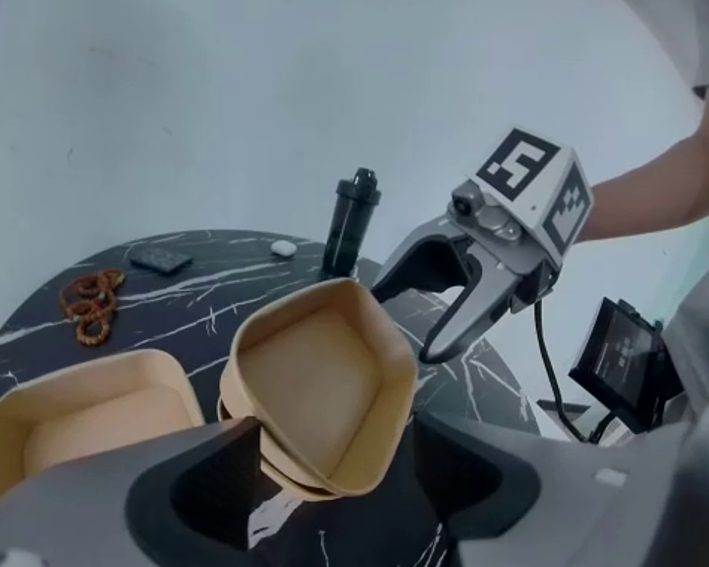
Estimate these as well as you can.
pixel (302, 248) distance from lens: 567 mm
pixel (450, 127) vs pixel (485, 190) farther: Pixel (450, 127)
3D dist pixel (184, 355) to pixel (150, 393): 59 mm
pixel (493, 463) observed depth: 46 mm
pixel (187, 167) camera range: 451 mm
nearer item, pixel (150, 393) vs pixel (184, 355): Pixel (150, 393)
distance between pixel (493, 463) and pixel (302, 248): 566 mm
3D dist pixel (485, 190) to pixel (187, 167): 629 mm
